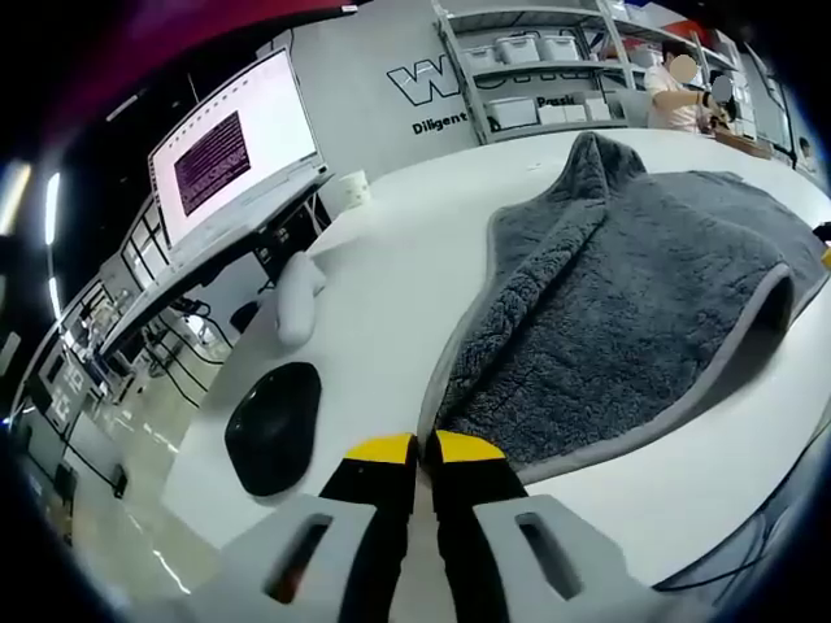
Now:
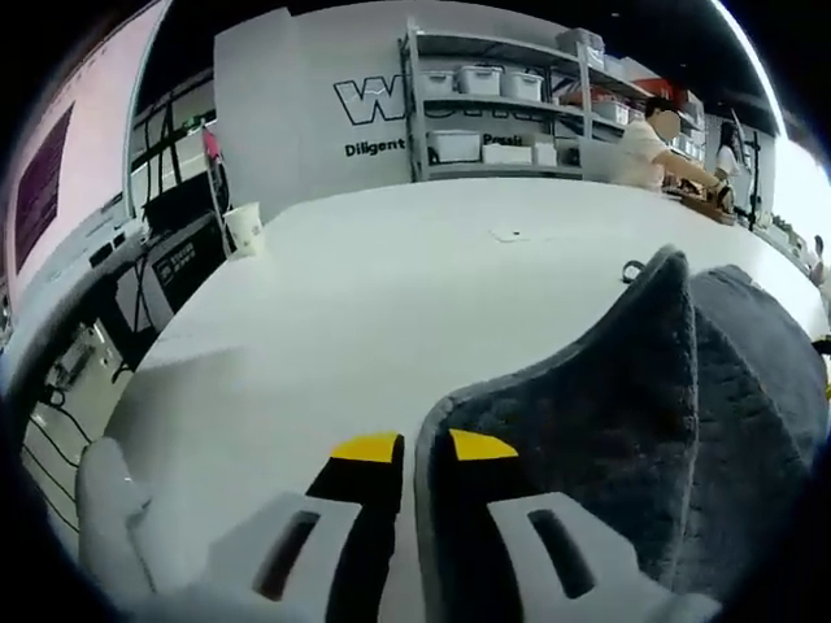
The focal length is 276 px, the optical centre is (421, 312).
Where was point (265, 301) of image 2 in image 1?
[386, 214]
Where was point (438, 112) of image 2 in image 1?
[489, 83]
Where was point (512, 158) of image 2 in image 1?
[567, 117]
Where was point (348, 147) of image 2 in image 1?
[415, 126]
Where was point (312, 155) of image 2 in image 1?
[382, 138]
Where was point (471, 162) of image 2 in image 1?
[531, 125]
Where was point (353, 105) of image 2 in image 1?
[410, 88]
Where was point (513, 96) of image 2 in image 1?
[552, 59]
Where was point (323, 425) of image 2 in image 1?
[429, 233]
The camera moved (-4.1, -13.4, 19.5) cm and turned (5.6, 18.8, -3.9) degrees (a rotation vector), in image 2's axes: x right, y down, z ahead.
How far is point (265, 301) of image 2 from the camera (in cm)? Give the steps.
In image 1: (386, 214)
Lens distortion: too large to triangulate
Estimated depth ≈ 26.6 cm
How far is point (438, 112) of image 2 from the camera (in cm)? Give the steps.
In image 1: (489, 83)
Lens distortion: too large to triangulate
Estimated depth ≈ 234.8 cm
